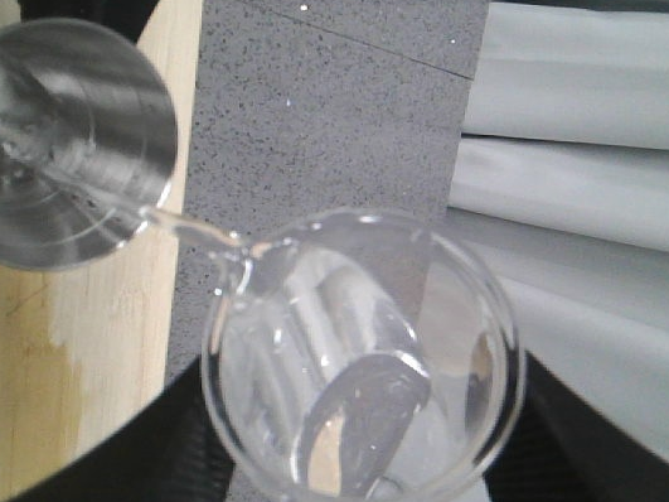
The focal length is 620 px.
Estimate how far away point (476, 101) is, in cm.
56.5
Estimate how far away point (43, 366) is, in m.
0.278
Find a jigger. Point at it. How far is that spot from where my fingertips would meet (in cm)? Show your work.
Where the fingertips would meet: pixel (371, 380), depth ≈ 11.7 cm
Jigger: pixel (62, 96), depth ≈ 13.2 cm
Ahead = object depth - fingertip depth = 13.2 - 11.7 = 1.5 cm
Right of the fingertips ≈ -6.6 cm
Down from the fingertips ≈ -5.6 cm
Straight-line distance = √(ahead² + right² + down²) = √(1.5² + (-6.6)² + (-5.6)²) = 8.8 cm
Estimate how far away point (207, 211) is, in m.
0.355
